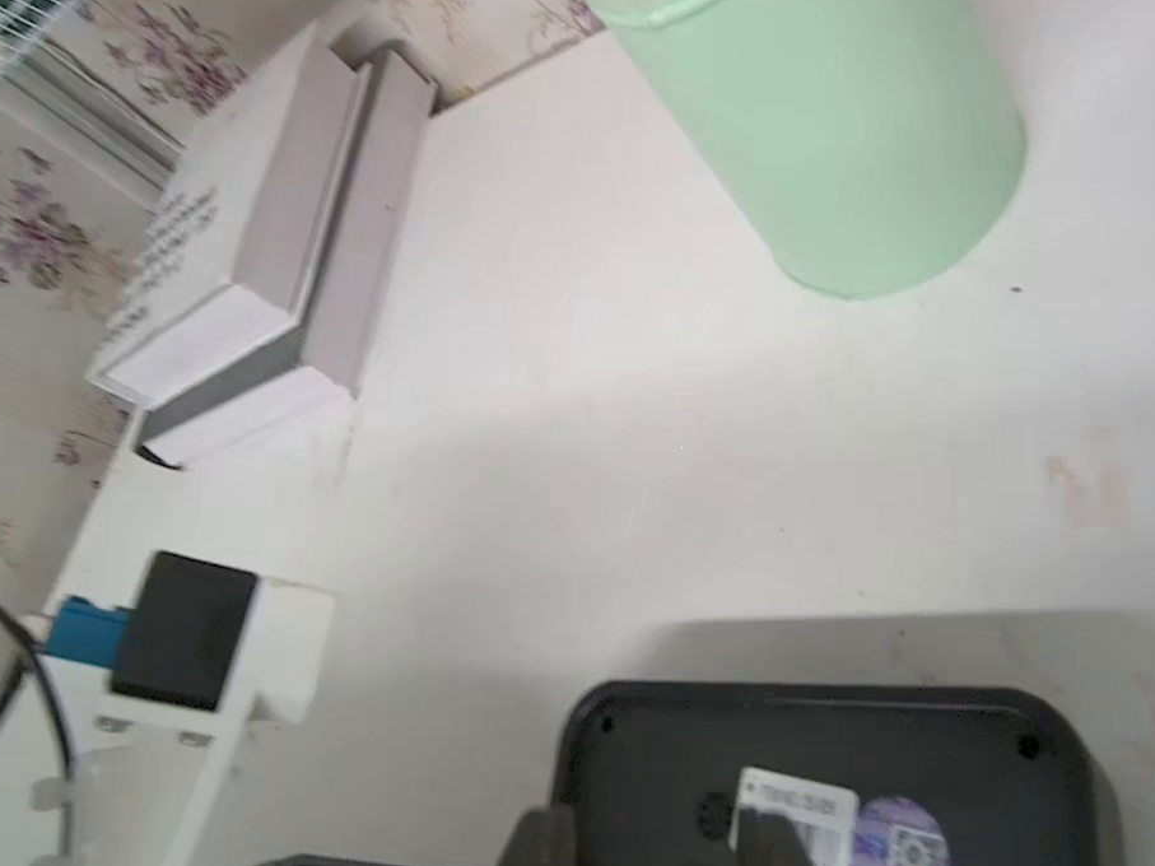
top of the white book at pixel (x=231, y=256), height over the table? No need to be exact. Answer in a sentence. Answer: Its top is 9 cm up.
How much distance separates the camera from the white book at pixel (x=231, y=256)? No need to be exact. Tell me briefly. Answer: 47 cm.
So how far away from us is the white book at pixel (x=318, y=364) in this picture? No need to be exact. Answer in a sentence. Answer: The camera is 49 cm from the white book at pixel (x=318, y=364).
